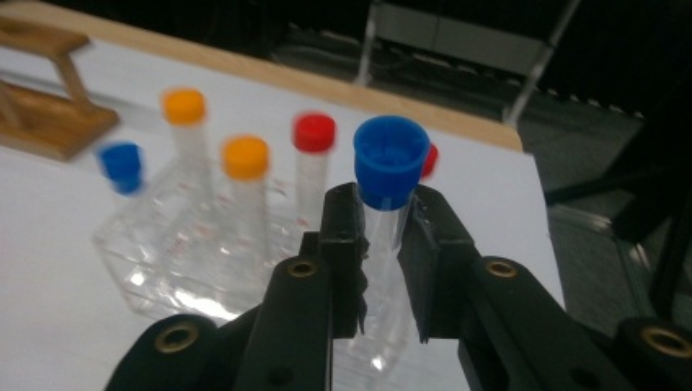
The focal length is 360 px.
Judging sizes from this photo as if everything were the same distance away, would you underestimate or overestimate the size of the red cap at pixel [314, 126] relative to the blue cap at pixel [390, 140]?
underestimate
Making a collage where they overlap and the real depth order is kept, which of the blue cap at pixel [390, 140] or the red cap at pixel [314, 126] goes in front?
the blue cap
